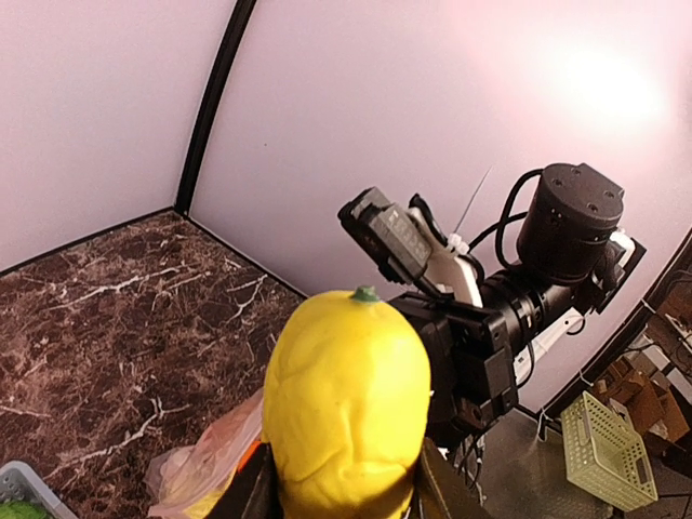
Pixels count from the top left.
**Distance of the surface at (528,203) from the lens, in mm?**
603 mm

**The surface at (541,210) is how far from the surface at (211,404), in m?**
0.466 m

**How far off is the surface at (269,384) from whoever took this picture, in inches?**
3.4 in

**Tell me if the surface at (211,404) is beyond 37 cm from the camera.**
yes

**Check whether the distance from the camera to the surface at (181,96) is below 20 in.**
no

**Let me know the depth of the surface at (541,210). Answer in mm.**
198 mm

